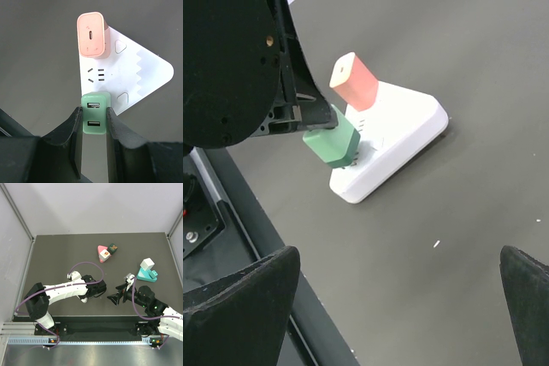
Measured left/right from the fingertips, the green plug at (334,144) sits 2.4 in left.
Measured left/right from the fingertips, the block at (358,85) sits 1.8 in left.
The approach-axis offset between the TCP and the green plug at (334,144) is 6.0 in.
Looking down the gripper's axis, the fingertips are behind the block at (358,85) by 9.2 in.
